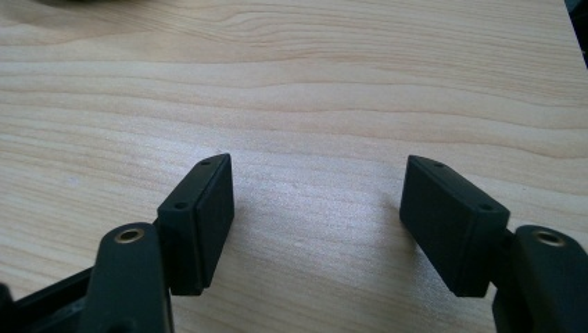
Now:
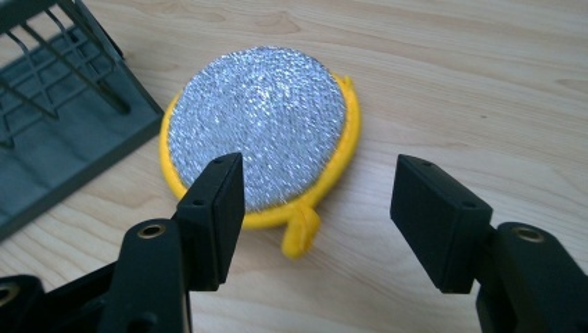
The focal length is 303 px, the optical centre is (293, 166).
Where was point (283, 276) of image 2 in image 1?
[111, 41]
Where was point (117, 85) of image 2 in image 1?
out of view
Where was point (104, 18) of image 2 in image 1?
out of view
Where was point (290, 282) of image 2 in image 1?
[118, 44]
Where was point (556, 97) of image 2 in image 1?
out of view
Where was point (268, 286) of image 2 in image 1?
[93, 49]
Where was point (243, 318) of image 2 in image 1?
[60, 75]
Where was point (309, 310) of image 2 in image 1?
[136, 60]
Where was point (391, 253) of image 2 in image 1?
[222, 15]
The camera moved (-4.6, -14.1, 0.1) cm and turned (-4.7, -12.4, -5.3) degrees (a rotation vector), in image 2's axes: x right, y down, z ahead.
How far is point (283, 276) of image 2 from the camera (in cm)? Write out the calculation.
Match in image 1: (111, 41)
Lens distortion: small
Corrected for the turn = (111, 41) rotated by (4.7, 12.4, 5.3) degrees = (198, 12)
Disparity in y = 12 - 276 = -264 px
Pixels from centre = 12 - 166 = -154 px
Depth = (focal length * move down - pixels from centre * move ahead) / disparity = (303 * (-14.1) - (-154) * 0.1) / (-264) = (-4272.3 - (-15.4)) / (-264) = -4256.9 / (-264) = 16.1 cm
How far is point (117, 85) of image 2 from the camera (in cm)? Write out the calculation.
Match in image 1: out of view, so can't triangulate
Depth by eye: about 20.4 cm
